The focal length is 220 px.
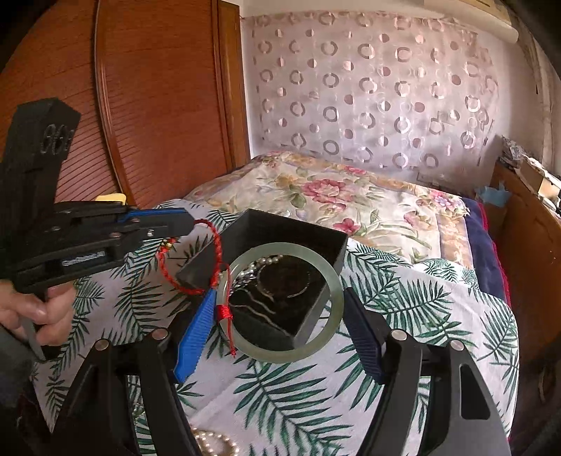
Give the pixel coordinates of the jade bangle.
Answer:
(330, 301)

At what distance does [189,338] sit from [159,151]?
1.024m

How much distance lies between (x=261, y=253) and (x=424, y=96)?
190.9 cm

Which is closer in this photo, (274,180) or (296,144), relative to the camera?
(274,180)

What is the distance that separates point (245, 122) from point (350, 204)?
5.521 ft

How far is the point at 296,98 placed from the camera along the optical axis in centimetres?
169.7

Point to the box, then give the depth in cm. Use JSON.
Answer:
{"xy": [298, 231], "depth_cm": 24.0}

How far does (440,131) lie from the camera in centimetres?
123.9

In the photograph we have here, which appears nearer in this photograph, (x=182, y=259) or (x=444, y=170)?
(x=182, y=259)

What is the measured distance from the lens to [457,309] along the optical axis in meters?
0.178

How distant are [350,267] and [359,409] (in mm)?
165

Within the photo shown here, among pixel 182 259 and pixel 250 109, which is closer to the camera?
pixel 182 259

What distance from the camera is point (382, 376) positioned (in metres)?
0.059

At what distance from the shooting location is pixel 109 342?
61mm

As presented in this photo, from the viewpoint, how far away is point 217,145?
1.168m

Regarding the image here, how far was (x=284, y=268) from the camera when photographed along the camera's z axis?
237 millimetres

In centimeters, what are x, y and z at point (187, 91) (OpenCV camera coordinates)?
(-46.3, -73.2, 83.8)

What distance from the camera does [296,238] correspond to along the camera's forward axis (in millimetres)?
245

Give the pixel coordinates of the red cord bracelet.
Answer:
(214, 259)

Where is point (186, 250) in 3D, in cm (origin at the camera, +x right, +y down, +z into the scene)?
(-13.6, 2.0, 29.7)
